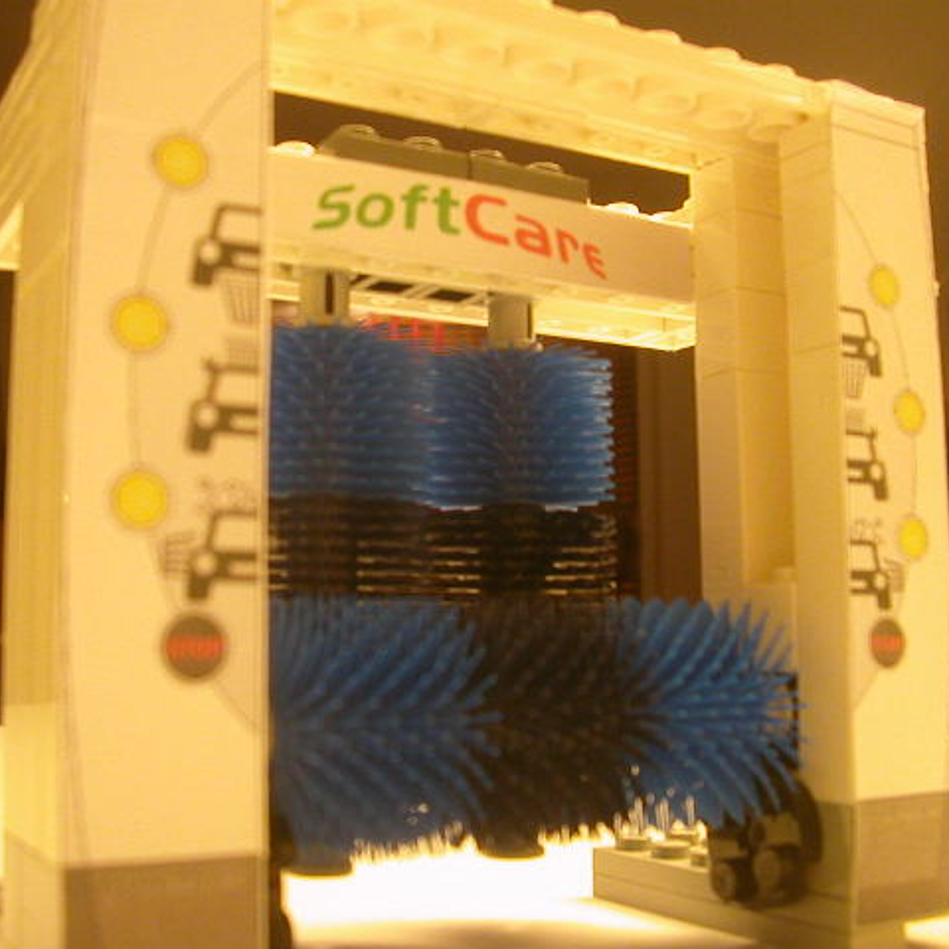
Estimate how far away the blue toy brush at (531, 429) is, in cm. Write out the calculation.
Opposite edges: (431, 427), (613, 427)
True size parallel to the image plane: about 2.2 cm
Apparent size = 613 - 431 = 182 px
Focal length: about 1350 px
Distance = focal length * true size / apparent size = 1350 * 2.2 / 182 = 16.3 cm
